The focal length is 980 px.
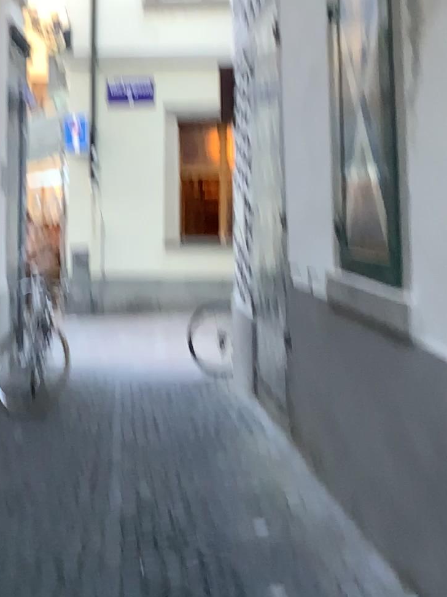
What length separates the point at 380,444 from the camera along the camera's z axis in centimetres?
402

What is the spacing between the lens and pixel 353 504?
14.8 feet

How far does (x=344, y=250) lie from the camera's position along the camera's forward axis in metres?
4.56

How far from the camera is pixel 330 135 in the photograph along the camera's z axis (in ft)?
15.4

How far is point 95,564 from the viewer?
161 inches

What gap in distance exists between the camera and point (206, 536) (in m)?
4.42

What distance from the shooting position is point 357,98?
4.17 meters
